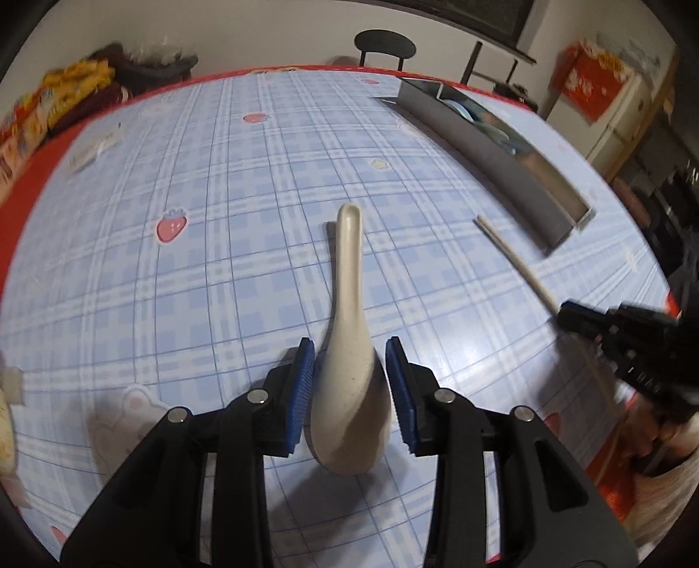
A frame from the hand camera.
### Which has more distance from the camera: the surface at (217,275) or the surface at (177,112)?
The surface at (177,112).

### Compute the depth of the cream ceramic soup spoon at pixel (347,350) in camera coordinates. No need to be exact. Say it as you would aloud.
Twelve centimetres.

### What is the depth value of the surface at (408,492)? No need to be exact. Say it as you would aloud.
Ten centimetres.

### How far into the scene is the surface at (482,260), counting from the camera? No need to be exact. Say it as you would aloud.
Eighteen centimetres.

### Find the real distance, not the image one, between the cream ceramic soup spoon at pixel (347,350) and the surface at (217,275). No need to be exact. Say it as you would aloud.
Nine centimetres.

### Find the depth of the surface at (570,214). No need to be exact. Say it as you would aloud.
Twenty-three centimetres.

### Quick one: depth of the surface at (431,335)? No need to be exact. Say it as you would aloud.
Fourteen centimetres.

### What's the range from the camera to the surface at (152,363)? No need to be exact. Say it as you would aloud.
Eleven centimetres.

